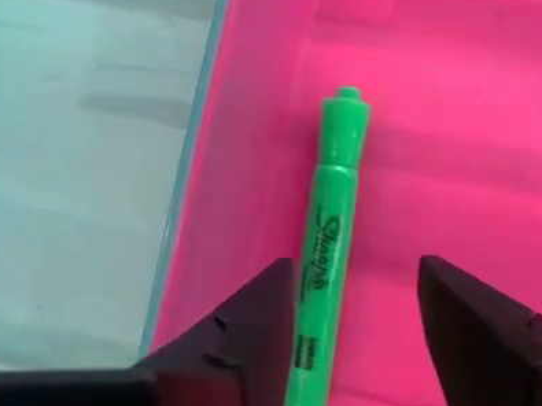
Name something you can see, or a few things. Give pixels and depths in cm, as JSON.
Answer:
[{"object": "green marker", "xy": [323, 255], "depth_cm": 15.3}]

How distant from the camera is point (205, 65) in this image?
0.179 m

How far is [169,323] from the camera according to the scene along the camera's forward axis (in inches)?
7.09

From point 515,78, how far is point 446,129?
0.032 meters

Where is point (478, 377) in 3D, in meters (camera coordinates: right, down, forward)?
(0.035, 0.030, 0.072)

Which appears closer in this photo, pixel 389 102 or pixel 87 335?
pixel 389 102

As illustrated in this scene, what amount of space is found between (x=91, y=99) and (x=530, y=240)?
181 millimetres

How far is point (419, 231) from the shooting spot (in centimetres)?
16.5

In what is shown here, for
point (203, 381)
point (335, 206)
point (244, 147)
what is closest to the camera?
point (203, 381)

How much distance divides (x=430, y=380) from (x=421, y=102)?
10.6 cm

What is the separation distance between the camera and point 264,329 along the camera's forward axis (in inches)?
2.82

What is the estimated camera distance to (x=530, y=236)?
158mm

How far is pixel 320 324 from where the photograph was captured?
151 millimetres

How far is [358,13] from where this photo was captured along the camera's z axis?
6.61 inches

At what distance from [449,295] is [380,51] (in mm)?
115

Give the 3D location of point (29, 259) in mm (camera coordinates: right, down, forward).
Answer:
(-98, 23, 192)

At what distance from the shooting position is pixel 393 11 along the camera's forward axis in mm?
166

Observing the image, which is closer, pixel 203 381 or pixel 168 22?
pixel 203 381
